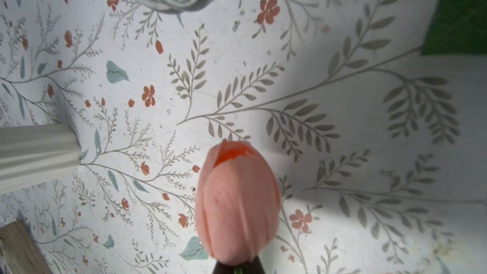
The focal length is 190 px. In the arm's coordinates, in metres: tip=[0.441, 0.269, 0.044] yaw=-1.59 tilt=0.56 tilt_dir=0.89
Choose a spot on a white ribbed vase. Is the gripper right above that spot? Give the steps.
White ribbed vase: at (26, 156)
Going straight down, the gripper lands at: (263, 220)
Offset right in the picture ≈ -0.219 m
Offset up in the picture ≈ 0.027 m
Picture right, in the arm's axes = (cos(yaw), sin(yaw)) = (cos(-1.59), sin(-1.59)) = (-0.019, -1.000)
Picture up, in the arm's axes = (-sin(yaw), cos(yaw)) = (1.000, -0.019)
Move = offset right * picture right + offset up * picture up = -0.219 * (-0.019, -1.000) + 0.027 * (1.000, -0.019) = (0.031, 0.218) m
Target = tip + move = (0.441, 0.269) + (0.031, 0.218) = (0.472, 0.487) m
Length of the move = sqrt(0.031^2 + 0.218^2) = 0.220 m
Lined up (within 0.02 m)? 0.220 >= 0.02, so no
